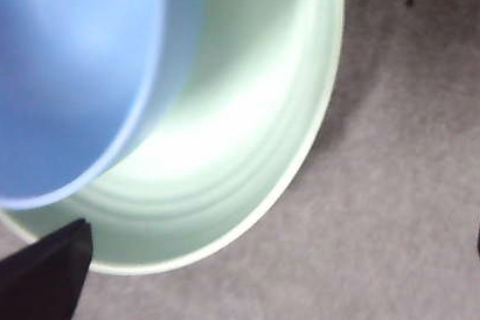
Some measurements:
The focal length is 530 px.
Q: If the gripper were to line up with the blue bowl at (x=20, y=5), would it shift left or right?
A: left
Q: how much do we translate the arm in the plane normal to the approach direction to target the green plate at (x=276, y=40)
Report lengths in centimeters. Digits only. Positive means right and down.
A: [-0.4, -2.5]
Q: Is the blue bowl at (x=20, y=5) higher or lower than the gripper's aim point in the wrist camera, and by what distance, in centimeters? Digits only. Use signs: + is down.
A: -3.0
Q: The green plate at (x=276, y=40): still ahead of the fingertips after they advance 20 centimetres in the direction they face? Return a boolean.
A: false
